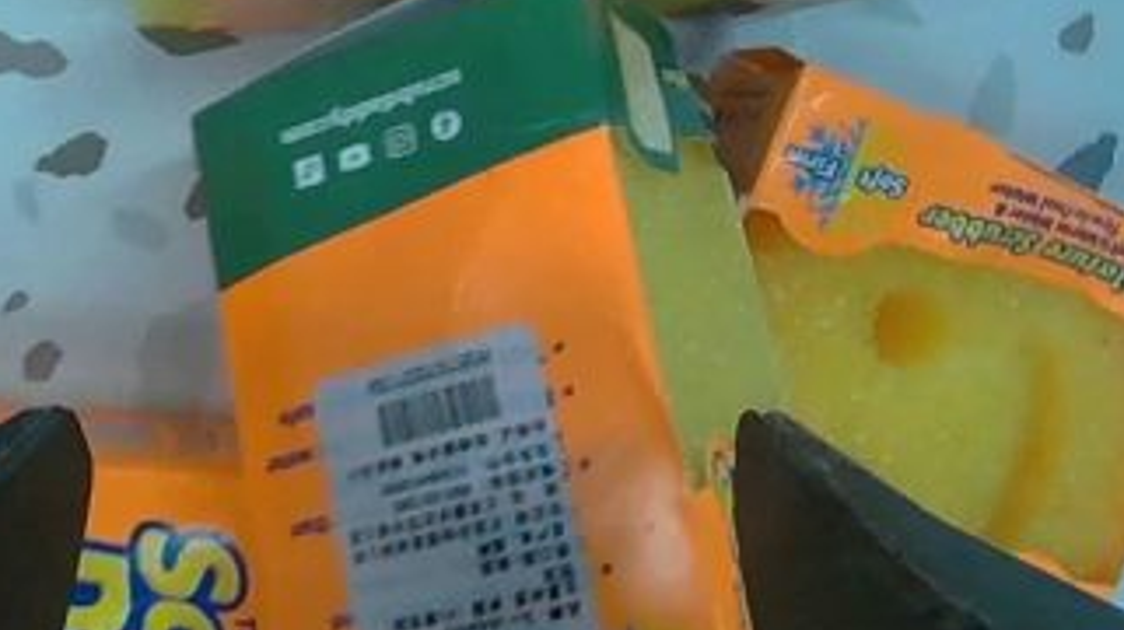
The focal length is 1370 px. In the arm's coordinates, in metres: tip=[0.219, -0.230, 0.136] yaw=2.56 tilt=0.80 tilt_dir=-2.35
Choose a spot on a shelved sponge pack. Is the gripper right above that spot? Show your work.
Shelved sponge pack: at (992, 337)
Spot straight below the gripper: (360, 371)
Error right in the image ≈ 0.129 m
Error up in the image ≈ -0.006 m, after correcting for the viewing angle (in raw pixels, the point is above the landing spot)
Image right, in the arm's axes = (cos(yaw), sin(yaw)) = (cos(2.56), sin(2.56)) = (-0.836, 0.549)
Image up, in the arm's axes = (-sin(yaw), cos(yaw)) = (-0.549, -0.836)
Move = error right × image right + error up × image up = 0.129 × (-0.836, 0.549) + (-0.006) × (-0.549, -0.836) = (-0.105, 0.076) m
Target = tip + move = (0.219, -0.230) + (-0.105, 0.076) = (0.114, -0.154) m
Distance to move = √((-0.105)² + 0.076²) = 0.130 m
Lined up (within 0.02 m)? 0.130 ≥ 0.02, so no
